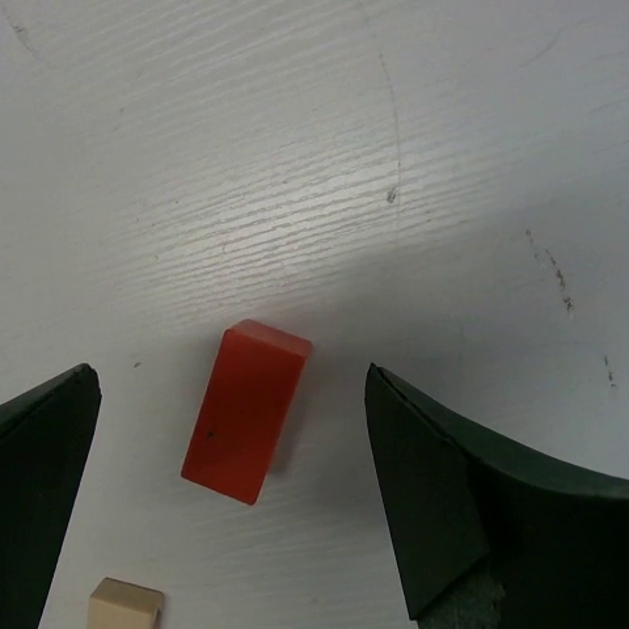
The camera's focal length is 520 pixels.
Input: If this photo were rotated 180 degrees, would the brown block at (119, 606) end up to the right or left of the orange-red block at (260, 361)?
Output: right
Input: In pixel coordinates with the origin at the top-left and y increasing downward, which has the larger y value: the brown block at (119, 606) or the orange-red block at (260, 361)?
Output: the brown block
